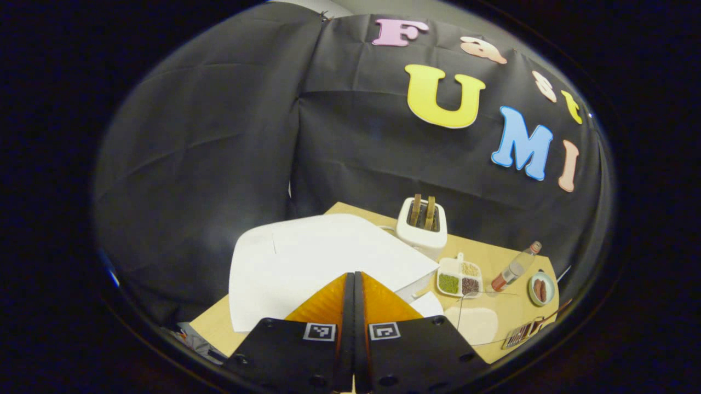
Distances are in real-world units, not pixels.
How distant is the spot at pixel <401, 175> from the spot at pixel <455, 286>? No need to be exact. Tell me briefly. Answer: Estimated: 0.56 m.
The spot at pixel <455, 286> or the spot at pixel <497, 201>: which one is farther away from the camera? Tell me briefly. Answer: Farther: the spot at pixel <497, 201>
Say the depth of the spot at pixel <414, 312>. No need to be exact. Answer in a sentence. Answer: Its depth is about 0.07 m.
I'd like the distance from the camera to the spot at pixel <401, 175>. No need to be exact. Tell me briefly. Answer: Roughly 0.75 m from the viewpoint.
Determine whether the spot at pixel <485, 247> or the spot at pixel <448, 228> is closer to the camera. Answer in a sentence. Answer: The spot at pixel <485, 247> is nearer.
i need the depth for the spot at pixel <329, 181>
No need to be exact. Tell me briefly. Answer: Roughly 0.88 m from the viewpoint.
